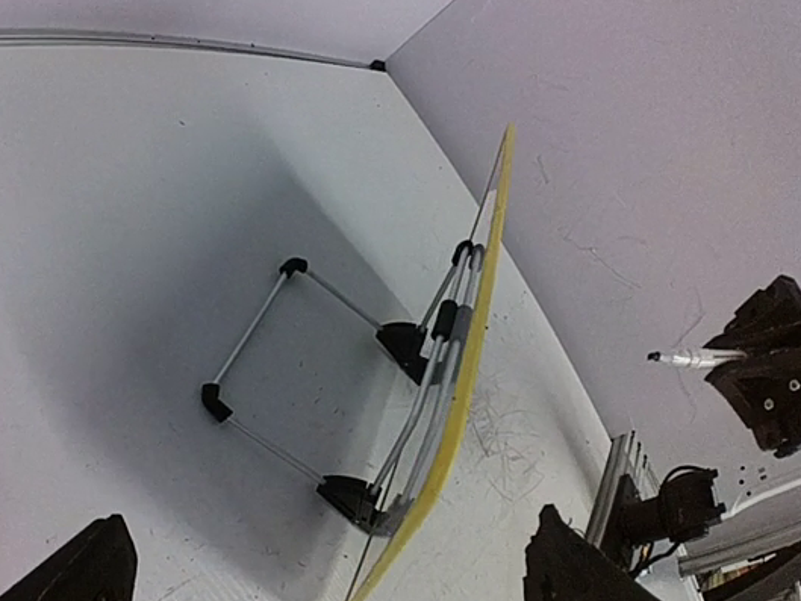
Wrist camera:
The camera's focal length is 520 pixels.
<question>For a narrow frame that holds only half the photo, left or right, which half should go in so the marker at (686,361) is excluded?</question>
<answer>left</answer>
<question>If the right side of the image is trimmed away right up to the gripper, is the marker at (686,361) removed?</question>
<answer>yes</answer>
